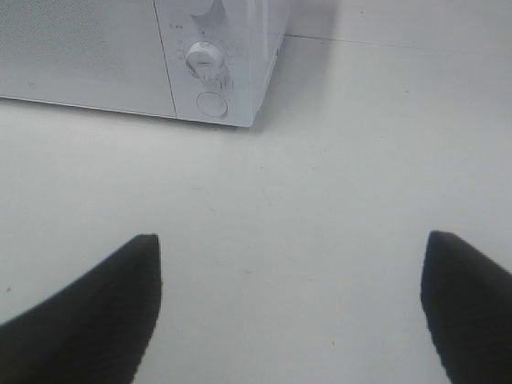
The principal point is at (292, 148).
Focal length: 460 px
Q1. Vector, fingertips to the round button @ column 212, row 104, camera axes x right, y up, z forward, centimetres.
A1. [-9.2, 8.0, 40.2]

